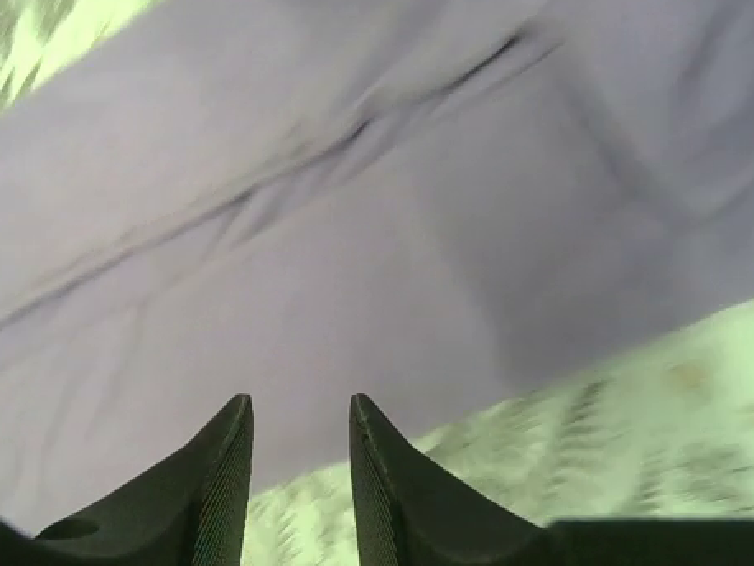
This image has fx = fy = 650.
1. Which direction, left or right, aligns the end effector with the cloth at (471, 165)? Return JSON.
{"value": "right"}
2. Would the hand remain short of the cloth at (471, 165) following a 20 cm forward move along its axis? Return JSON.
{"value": false}
